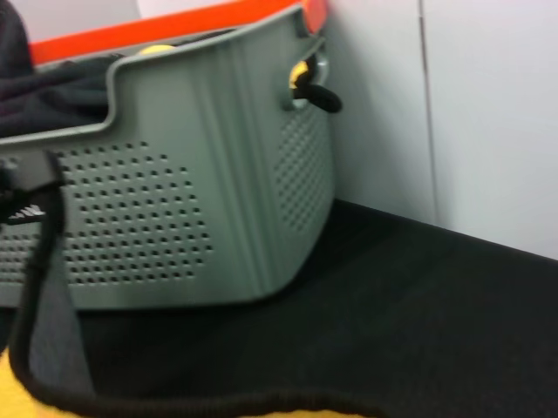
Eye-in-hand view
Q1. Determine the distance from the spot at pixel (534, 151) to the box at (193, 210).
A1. 251 mm

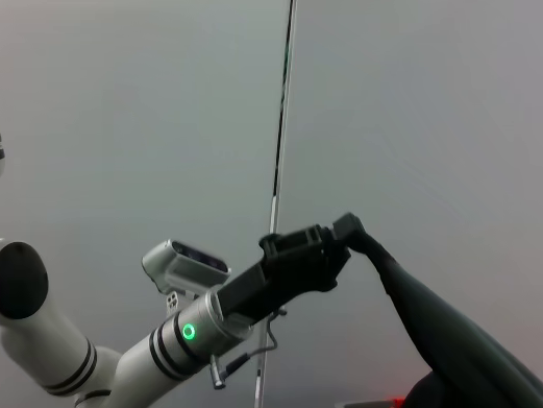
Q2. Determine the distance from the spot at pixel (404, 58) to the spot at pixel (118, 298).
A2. 482 mm

